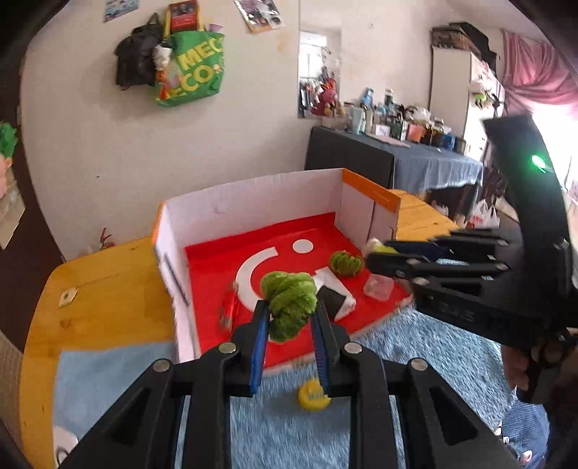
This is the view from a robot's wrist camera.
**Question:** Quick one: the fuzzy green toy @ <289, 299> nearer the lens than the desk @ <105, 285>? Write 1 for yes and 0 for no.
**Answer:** 1

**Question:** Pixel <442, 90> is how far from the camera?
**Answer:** I'd say 117.0 centimetres.

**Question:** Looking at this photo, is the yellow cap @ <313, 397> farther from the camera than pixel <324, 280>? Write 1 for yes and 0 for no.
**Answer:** 0

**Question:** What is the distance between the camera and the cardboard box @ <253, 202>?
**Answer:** 31.6 centimetres or so.

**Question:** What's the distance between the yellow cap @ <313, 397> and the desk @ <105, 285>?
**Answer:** Straight line: 36.3 centimetres.

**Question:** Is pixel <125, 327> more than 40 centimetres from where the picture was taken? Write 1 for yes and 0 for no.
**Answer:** 0

